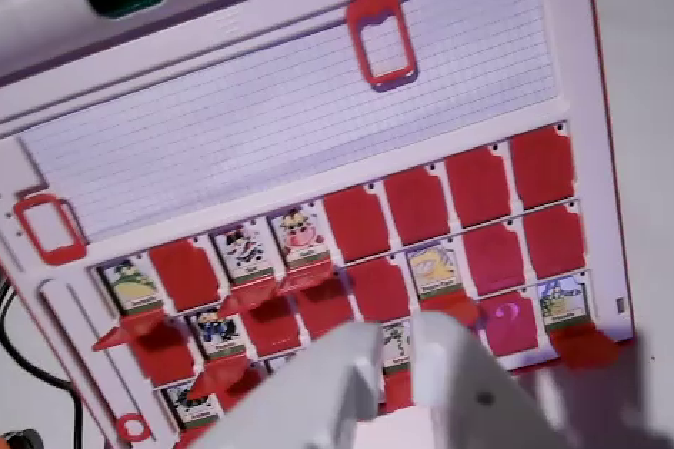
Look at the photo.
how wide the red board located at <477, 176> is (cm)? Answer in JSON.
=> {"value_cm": 2.8}
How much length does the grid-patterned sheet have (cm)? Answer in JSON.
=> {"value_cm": 23.9}
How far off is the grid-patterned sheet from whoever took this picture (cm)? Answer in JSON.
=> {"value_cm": 23.1}
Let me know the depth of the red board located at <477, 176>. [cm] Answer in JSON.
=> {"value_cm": 24.1}
